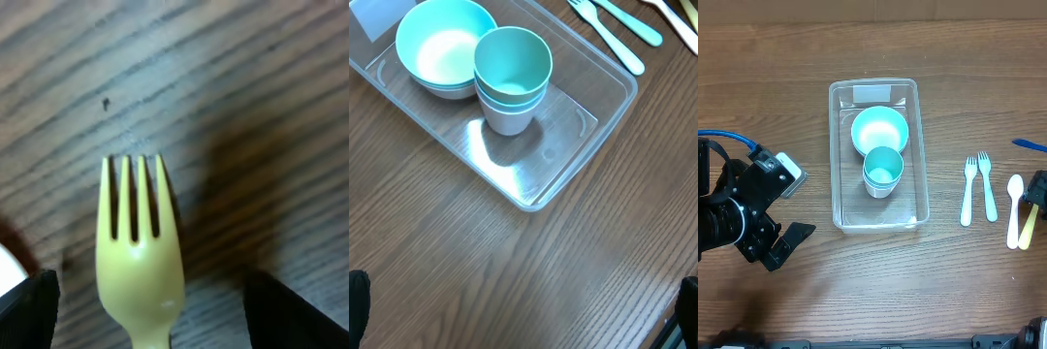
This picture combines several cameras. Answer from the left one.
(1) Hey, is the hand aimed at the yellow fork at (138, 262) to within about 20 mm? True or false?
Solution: True
